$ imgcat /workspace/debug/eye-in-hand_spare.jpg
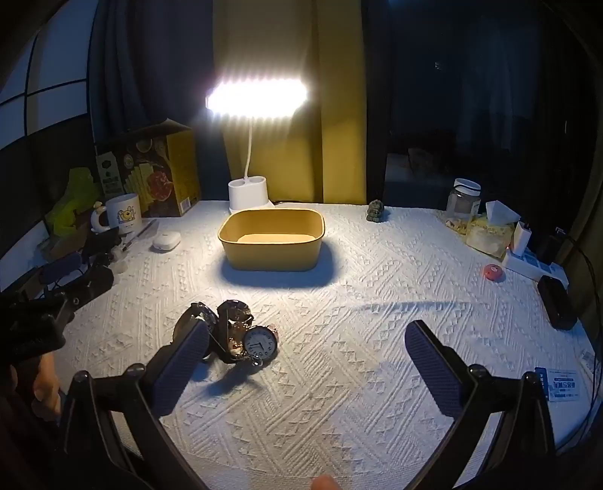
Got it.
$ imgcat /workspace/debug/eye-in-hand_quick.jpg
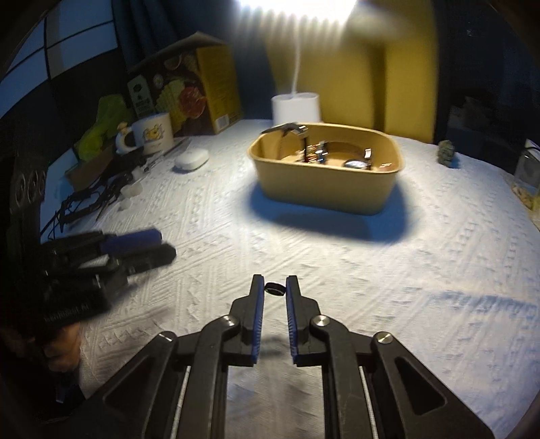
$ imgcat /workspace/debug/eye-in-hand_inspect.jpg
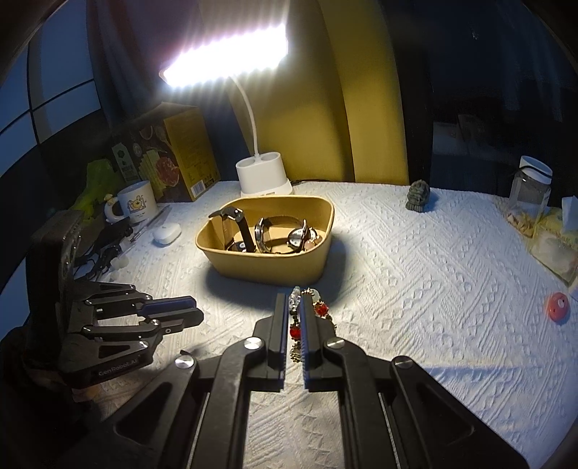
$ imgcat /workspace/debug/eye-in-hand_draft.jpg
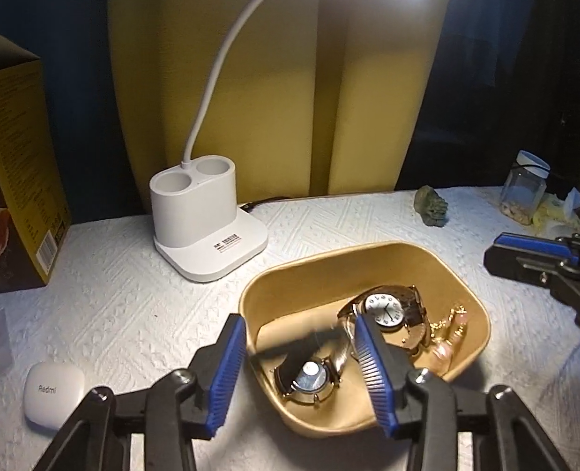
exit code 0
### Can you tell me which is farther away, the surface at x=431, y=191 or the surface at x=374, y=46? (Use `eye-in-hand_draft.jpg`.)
the surface at x=431, y=191

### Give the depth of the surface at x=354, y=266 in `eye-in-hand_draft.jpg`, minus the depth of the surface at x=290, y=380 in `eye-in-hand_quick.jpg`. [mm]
118 mm

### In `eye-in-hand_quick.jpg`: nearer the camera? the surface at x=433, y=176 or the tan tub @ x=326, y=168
the tan tub @ x=326, y=168

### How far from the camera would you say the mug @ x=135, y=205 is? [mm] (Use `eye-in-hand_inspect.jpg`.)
about 427 mm

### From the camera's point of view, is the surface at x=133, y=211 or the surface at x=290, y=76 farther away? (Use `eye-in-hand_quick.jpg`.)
the surface at x=290, y=76

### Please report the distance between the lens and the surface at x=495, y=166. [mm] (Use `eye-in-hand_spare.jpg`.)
about 454 mm

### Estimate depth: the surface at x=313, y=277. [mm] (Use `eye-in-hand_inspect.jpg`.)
about 236 mm

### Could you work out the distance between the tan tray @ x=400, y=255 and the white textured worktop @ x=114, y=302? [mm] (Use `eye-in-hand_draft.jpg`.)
about 253 mm

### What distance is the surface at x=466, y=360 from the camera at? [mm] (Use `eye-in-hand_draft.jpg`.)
about 138 mm

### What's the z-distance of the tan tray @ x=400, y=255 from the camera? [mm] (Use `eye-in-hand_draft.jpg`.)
about 230 mm

